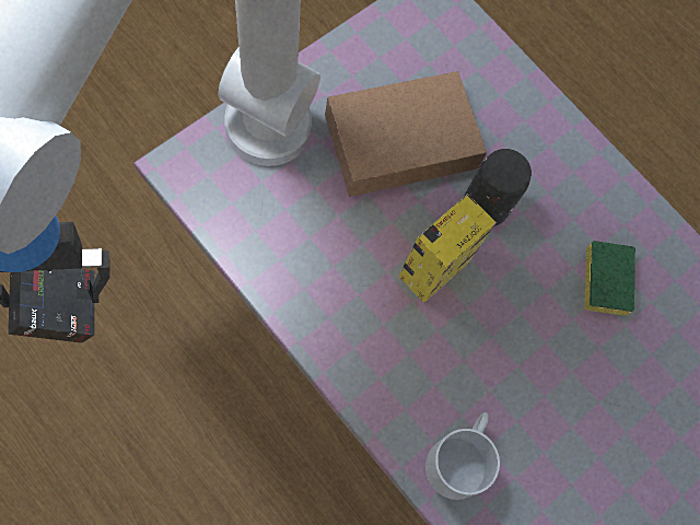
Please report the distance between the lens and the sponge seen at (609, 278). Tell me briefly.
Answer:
Approximately 1.42 metres.
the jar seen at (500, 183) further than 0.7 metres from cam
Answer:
yes
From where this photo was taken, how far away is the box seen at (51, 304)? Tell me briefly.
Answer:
0.98 metres or so.
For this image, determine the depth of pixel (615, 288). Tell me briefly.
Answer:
About 1.42 metres.
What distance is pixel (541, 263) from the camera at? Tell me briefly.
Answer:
Looks like 1.45 metres.
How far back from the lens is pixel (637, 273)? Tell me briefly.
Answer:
Depth: 1.46 metres.
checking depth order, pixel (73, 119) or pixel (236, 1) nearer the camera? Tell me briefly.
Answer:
Pixel (236, 1), it seems.
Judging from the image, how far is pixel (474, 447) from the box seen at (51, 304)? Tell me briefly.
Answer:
They're about 0.65 metres apart.
